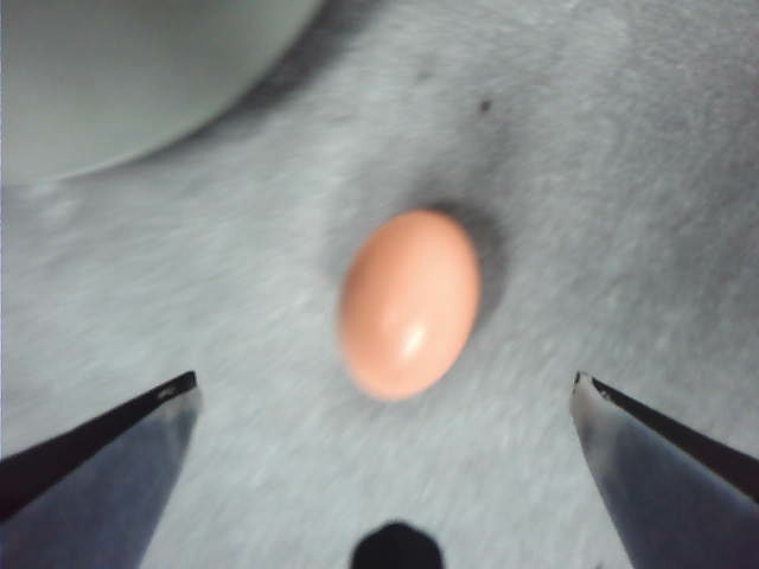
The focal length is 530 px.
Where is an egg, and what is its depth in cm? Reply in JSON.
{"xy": [409, 299], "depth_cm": 16.0}
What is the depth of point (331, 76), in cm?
19.6
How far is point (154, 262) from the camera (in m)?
0.206
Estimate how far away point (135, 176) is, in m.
0.206
